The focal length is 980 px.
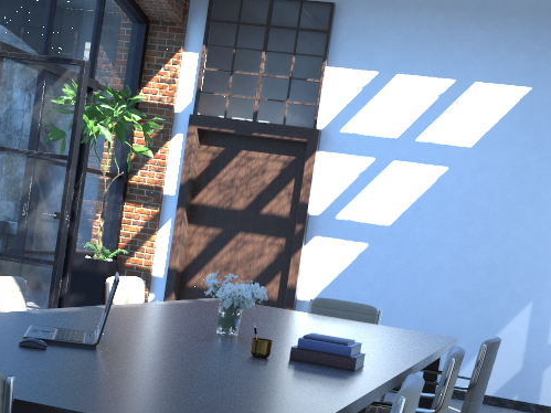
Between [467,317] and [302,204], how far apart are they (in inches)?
78.3

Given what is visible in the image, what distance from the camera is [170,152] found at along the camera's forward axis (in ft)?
34.1

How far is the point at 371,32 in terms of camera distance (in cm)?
985

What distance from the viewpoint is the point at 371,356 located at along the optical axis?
4833 millimetres

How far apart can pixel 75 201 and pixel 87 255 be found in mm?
671

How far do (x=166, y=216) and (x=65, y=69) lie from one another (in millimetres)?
2814

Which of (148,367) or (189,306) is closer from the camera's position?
(148,367)

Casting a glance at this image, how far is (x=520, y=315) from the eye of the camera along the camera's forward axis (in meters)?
9.24

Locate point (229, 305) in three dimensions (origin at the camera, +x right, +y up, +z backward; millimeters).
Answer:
(-229, -490, -4837)

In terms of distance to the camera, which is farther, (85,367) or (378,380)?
(378,380)

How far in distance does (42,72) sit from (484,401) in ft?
16.5

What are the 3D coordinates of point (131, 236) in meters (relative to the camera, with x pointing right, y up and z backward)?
(-1.51, -0.33, -10.39)

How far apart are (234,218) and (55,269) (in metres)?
2.82

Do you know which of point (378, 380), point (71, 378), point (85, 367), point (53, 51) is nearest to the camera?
point (71, 378)

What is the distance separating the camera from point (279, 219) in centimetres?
1005

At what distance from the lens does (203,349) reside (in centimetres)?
418

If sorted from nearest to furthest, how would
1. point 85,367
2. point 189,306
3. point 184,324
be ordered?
1. point 85,367
2. point 184,324
3. point 189,306

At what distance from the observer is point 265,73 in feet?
33.1

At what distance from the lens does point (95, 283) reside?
880 cm

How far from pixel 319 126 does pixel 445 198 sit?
1.47 metres

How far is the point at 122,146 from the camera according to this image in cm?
1040

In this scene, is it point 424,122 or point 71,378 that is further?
point 424,122

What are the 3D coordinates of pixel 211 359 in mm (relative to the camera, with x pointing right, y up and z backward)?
(-257, -614, -3909)
